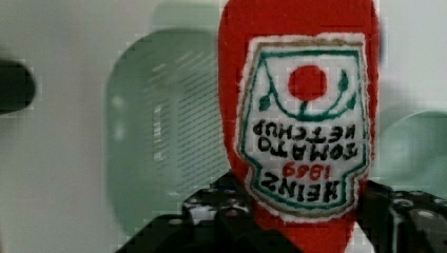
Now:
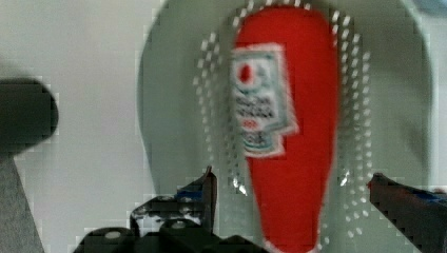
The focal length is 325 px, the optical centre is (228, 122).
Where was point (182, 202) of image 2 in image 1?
on the gripper
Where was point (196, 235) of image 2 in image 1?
on the gripper
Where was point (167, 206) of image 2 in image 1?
on the gripper
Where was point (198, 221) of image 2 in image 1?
on the gripper
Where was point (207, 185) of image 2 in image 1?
on the gripper
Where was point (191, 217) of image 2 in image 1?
on the gripper
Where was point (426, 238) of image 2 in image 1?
on the gripper
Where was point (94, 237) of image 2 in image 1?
on the gripper
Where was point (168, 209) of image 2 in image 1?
on the gripper
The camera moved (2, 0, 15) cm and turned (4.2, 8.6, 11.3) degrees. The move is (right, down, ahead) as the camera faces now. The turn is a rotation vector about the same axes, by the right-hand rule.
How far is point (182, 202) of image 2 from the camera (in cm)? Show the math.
In image 1: it moves with the camera, so can't triangulate
Depth ≈ 11.9 cm
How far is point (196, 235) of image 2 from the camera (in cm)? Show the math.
In image 1: it moves with the camera, so can't triangulate
Depth ≈ 9.6 cm
